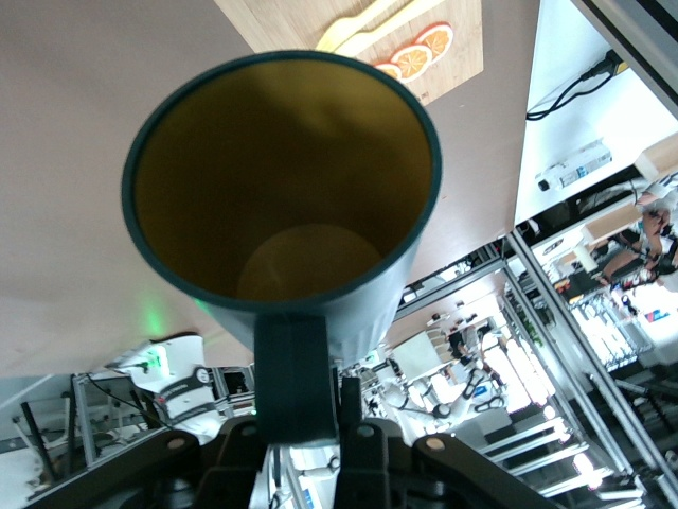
### In terms of distance from the camera, by what margin does the surface at 658,56 exceed the surface at 376,69 in mm?
223

### Is it more than 40mm from the camera to the handle at 291,367? (yes/no)
Yes.

### Find the real distance, not the image one, between the surface at 211,432 and the handle at 291,367. Measure in mm.
1060

### More than 2200mm between the camera and the surface at 211,432? (yes/no)
No.

### how much farther is the surface at 611,50 compared to the surface at 386,76
Measure in mm.
604

